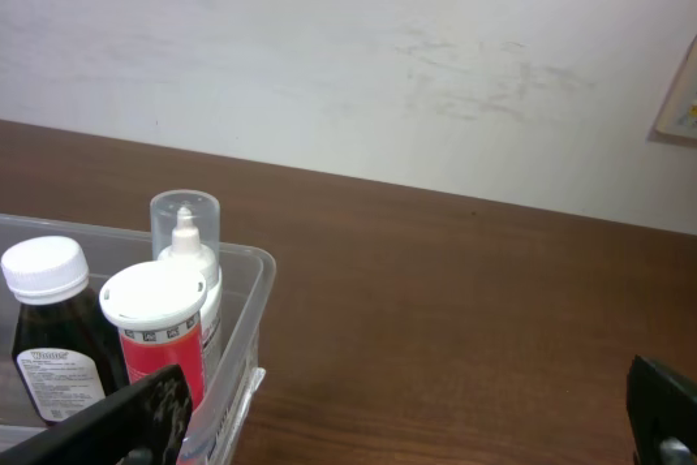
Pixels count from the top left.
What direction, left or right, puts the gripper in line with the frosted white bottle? left
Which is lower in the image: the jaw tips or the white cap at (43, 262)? the jaw tips
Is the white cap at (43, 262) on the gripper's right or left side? left
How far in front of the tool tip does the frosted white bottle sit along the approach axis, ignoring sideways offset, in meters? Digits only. 0.107
